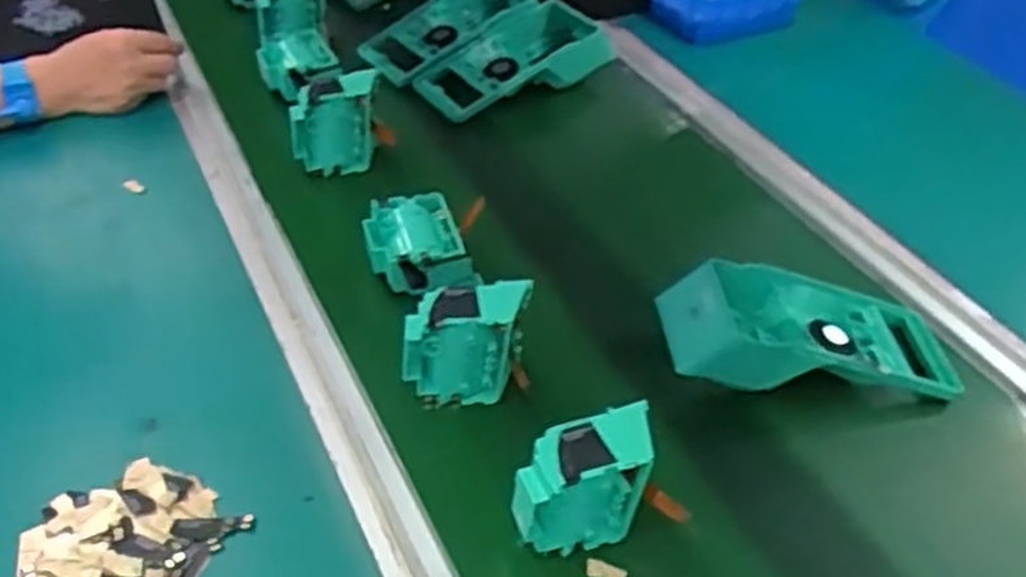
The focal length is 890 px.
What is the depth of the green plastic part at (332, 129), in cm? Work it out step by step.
Edges: (331, 72), (331, 176)
Actual span: about 8.7 cm
Apparent span = 176 - 72 = 104 px
Distance = focal length * actual span / apparent span = 890 * 8.7 / 104 = 74.5 cm
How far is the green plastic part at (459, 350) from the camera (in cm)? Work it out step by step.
Edges: (402, 342), (520, 342)
Actual span: about 7.5 cm
Apparent span = 520 - 402 = 118 px
Distance = focal length * actual span / apparent span = 890 * 7.5 / 118 = 56.6 cm
